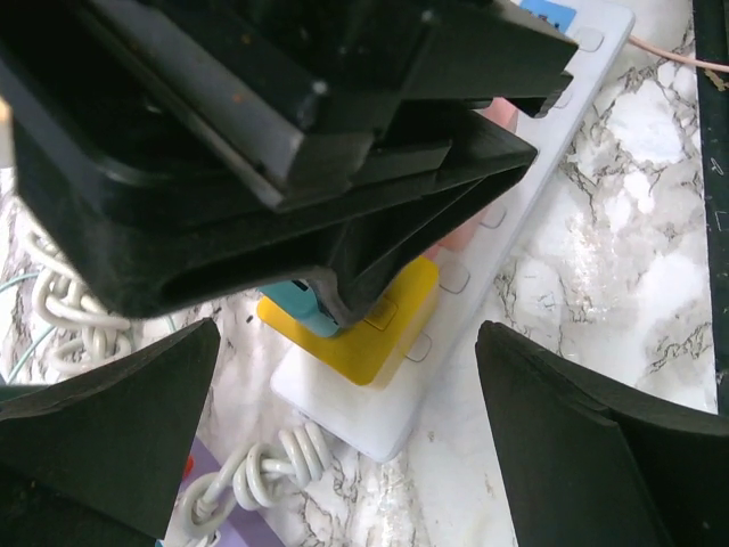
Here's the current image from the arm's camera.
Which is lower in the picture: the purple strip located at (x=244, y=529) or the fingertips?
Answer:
the purple strip located at (x=244, y=529)
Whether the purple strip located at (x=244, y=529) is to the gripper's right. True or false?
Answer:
false
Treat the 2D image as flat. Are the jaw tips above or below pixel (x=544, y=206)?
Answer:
below
